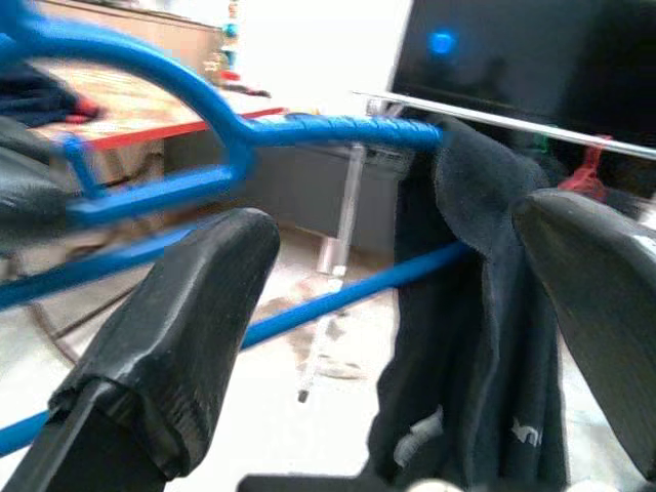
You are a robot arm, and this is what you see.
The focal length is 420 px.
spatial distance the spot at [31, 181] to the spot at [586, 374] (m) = 0.126
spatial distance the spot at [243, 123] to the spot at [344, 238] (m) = 0.921
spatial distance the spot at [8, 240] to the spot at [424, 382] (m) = 0.151
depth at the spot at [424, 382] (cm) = 17.2
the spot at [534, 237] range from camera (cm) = 9.6
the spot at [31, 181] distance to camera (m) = 0.092
